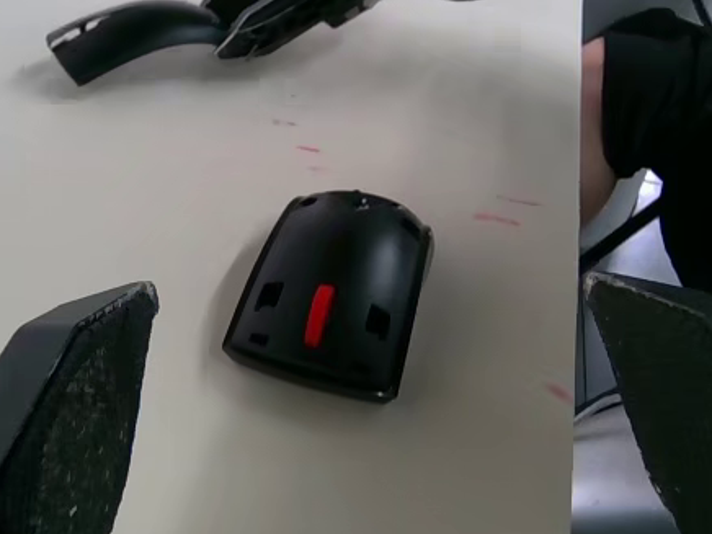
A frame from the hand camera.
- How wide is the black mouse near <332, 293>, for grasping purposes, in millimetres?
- 57 mm
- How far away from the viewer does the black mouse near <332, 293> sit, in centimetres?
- 21 cm
